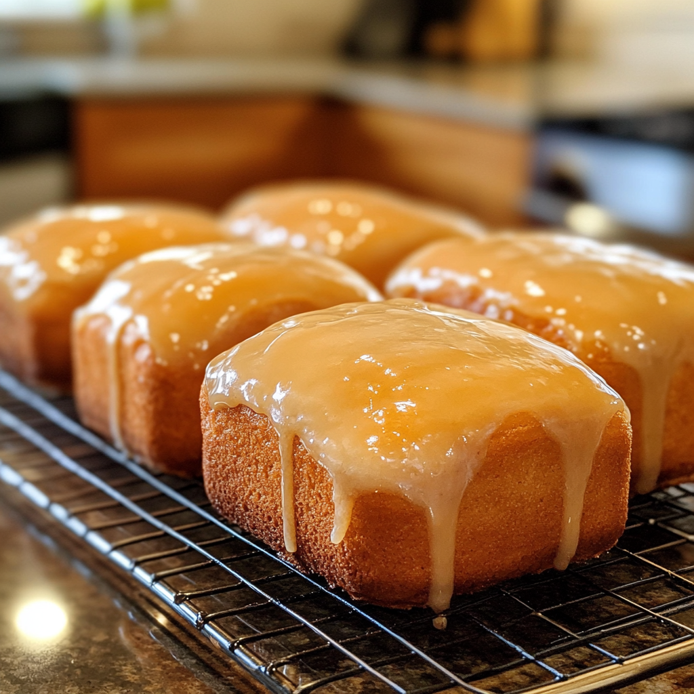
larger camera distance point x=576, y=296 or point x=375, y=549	point x=576, y=296
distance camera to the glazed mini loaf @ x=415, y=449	15.2 in
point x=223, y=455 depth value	17.2 in
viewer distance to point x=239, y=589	16.0 in
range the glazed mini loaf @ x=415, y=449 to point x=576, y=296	4.3 in
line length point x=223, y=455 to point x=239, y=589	1.8 in
